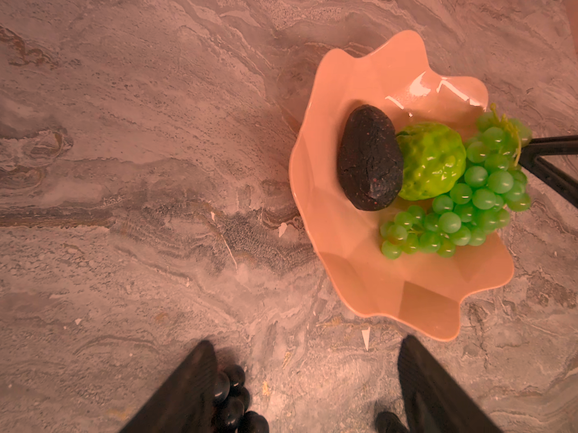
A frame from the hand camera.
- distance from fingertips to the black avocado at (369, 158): 17 cm
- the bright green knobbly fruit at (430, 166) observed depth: 24 cm
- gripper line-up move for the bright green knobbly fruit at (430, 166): 11 cm to the right, 0 cm up
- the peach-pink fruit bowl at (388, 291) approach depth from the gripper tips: 12 cm
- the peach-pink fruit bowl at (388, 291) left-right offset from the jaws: 7 cm to the right
